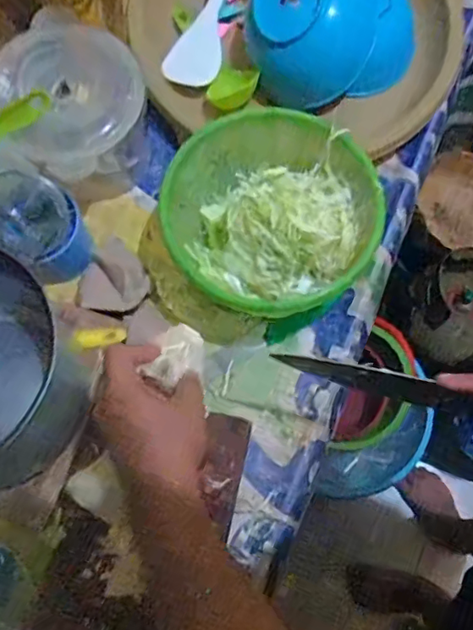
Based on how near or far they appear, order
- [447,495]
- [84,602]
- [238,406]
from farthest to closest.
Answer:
[447,495], [238,406], [84,602]

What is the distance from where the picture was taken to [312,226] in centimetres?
62.5

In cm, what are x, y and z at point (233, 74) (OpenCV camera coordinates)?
(0.4, -28.7, 75.5)

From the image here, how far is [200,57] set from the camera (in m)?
0.825

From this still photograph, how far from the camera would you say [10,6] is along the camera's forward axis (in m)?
0.705

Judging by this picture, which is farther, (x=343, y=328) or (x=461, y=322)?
(x=461, y=322)

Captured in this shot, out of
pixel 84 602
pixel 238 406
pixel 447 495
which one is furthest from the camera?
pixel 447 495

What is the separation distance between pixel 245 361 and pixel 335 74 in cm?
39.5

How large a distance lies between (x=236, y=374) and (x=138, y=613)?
284 millimetres

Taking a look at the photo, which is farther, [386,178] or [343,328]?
[386,178]

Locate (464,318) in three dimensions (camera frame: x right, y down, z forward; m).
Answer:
(0.500, 0.017, 1.170)

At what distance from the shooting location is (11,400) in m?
0.624

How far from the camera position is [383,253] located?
691 mm

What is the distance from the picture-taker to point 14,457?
1.942 feet

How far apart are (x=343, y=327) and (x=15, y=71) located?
45.1cm

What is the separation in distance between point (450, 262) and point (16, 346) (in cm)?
89.2

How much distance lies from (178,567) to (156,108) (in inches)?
21.49

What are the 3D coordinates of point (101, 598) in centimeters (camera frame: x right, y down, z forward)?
(-13.5, 28.8, 52.9)

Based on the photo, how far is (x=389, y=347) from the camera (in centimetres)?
104.6

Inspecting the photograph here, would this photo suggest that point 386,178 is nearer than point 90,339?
No

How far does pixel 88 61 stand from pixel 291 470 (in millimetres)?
505

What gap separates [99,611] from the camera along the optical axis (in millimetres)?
528

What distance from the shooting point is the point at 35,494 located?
1.919ft
